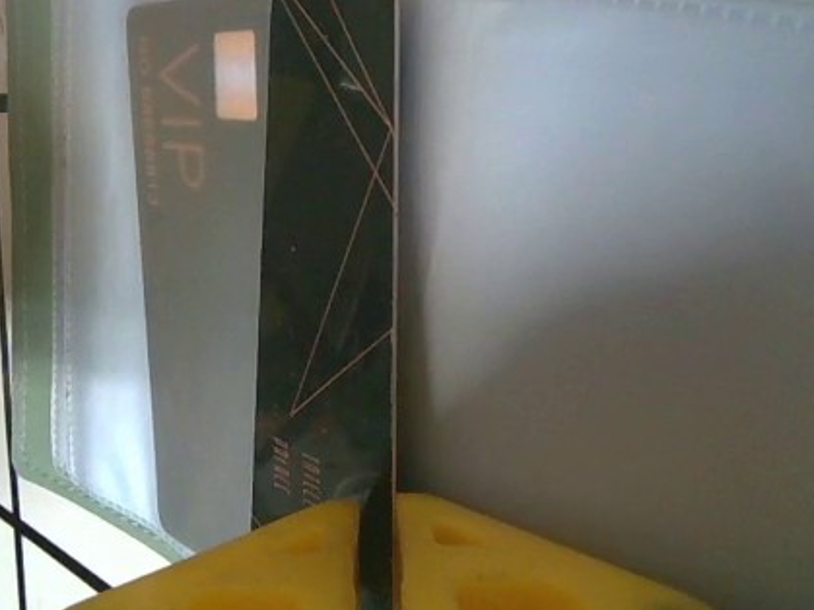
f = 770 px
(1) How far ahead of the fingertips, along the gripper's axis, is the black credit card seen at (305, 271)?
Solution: Roughly 2.1 centimeters.
